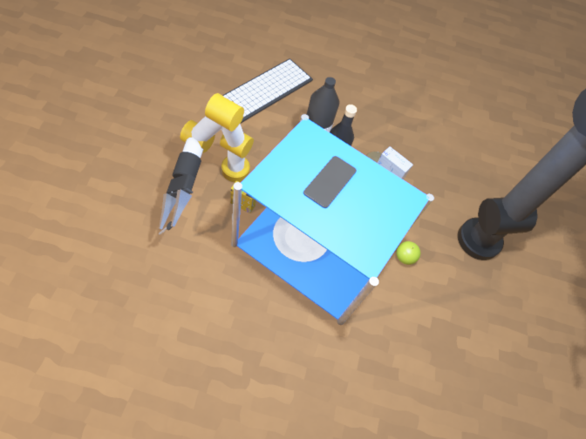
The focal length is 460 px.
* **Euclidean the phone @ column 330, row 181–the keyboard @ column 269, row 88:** 679 millimetres
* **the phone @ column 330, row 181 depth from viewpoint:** 1093 millimetres
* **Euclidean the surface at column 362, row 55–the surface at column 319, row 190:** 954 millimetres
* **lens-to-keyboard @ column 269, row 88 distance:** 1629 millimetres
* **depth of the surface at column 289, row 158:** 1120 millimetres
